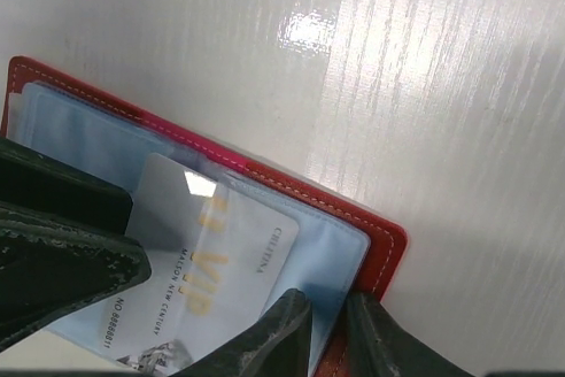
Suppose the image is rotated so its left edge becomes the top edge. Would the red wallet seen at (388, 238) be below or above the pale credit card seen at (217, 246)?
Below
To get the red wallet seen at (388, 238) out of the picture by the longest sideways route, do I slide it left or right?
Left
